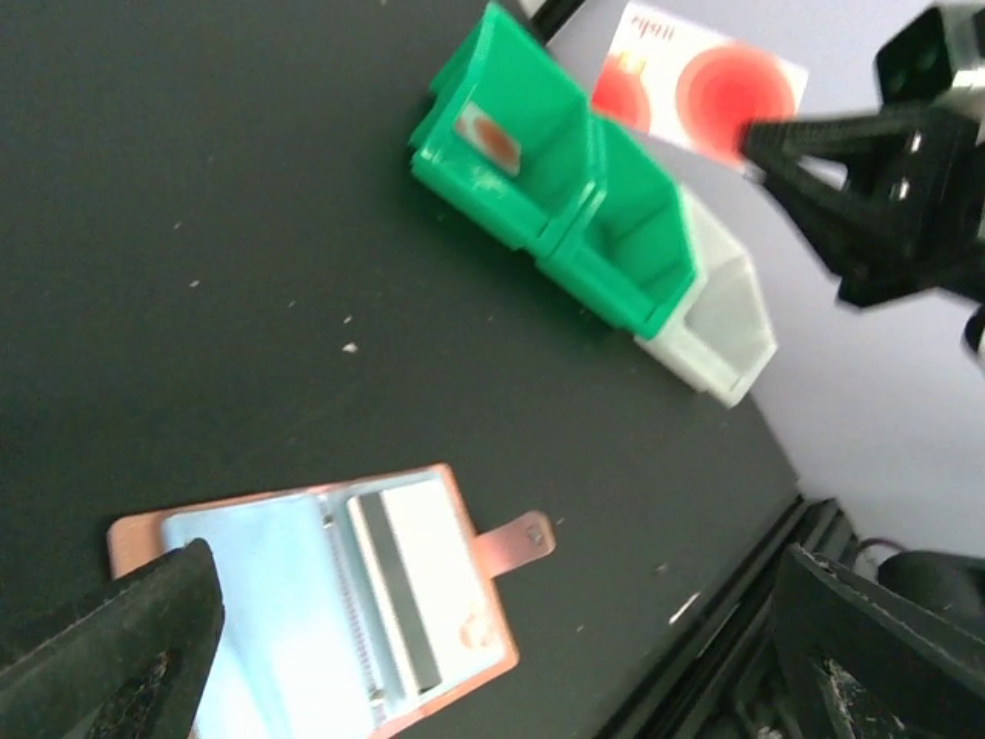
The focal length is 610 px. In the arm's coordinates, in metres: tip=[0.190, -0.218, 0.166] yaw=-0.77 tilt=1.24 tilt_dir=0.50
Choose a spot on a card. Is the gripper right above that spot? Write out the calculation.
Card: at (682, 83)
Going straight down, the gripper lands at: (170, 716)
Offset right in the image ~ 0.072 m
Offset up in the image ~ 0.216 m
Image right, in the arm's axes = (cos(yaw), sin(yaw)) = (cos(-0.77), sin(-0.77)) = (0.718, -0.696)
Image up, in the arm's axes = (-sin(yaw), cos(yaw)) = (0.696, 0.718)
Move = offset right * image right + offset up * image up = 0.072 * (0.718, -0.696) + 0.216 * (0.696, 0.718) = (0.202, 0.105) m
New position = tip + move = (0.190, -0.218) + (0.202, 0.105) = (0.392, -0.113) m
Length of the move = sqrt(0.202**2 + 0.105**2) = 0.228 m
Lined up (within 0.02 m)? 0.228 >= 0.02, so no
